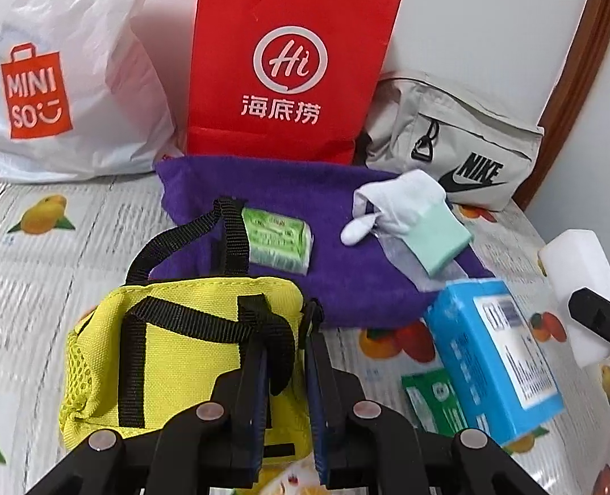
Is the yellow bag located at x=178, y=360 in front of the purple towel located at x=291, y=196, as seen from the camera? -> yes
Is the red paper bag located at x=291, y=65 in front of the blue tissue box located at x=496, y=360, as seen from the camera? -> no
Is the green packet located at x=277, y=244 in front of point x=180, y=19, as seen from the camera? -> yes
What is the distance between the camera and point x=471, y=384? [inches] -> That's 10.4 inches.
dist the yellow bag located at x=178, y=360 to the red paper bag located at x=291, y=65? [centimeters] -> approx 35.9 centimeters
